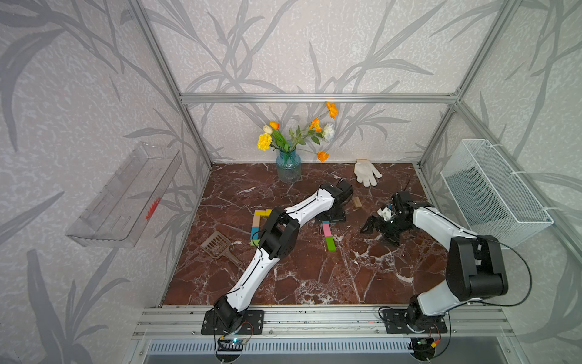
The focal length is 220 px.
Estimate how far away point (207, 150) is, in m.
1.193
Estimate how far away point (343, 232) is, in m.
0.975
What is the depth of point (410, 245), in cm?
93.4
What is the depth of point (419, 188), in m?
1.135
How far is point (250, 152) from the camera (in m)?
1.223
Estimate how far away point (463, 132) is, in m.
0.965
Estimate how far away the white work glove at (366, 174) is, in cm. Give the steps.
Actual size: about 16.9 cm
Edges: (356, 162), (376, 185)
Size in the image = sqrt((376 - 356)^2 + (185 - 162)^2) = 30 px
Distance from the camera = focal length * actual size / size in the image = 220 * 16.9 / 30 = 123.9 cm
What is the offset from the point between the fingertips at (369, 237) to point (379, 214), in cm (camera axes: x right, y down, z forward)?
4.0, -9.2, -0.1
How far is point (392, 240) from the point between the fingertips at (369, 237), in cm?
10.1
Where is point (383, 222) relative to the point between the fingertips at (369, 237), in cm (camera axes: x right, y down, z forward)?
3.1, -7.3, -6.8
